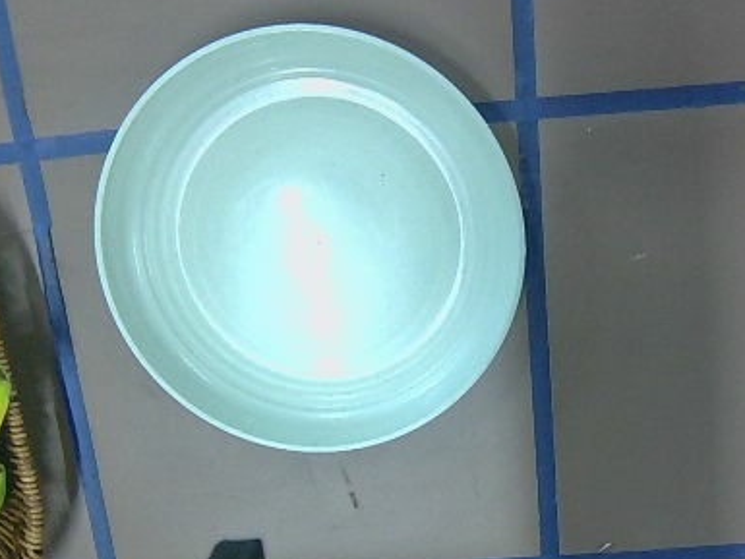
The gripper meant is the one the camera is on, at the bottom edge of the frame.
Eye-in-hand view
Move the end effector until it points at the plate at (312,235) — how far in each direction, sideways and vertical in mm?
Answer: 93 millimetres to the left, then 30 millimetres up
